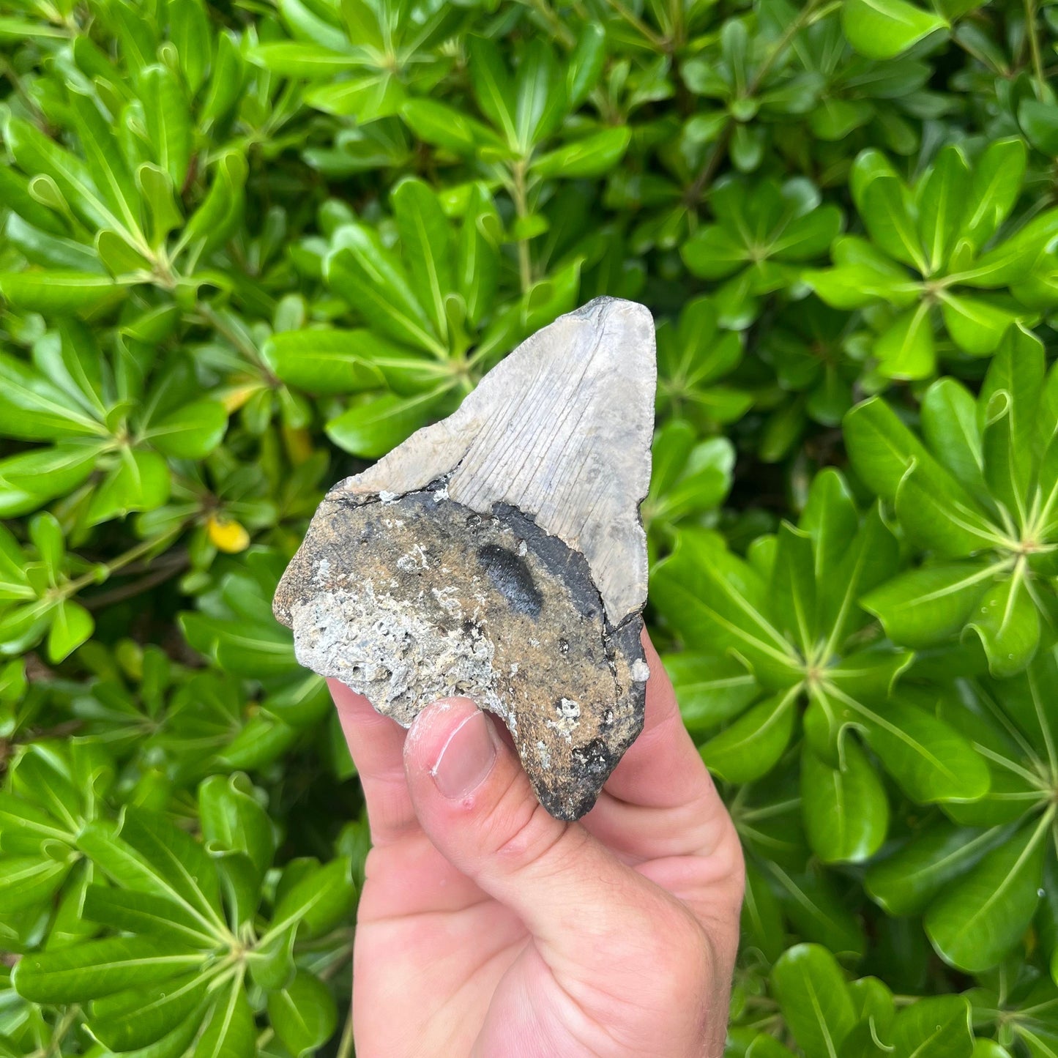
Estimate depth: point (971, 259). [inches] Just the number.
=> 16.6
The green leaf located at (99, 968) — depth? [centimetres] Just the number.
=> 38.1
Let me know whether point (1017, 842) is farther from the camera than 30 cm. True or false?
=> true
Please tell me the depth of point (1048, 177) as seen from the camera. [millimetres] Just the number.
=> 473
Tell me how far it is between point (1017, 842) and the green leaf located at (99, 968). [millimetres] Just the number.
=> 313
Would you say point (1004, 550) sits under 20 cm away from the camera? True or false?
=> false
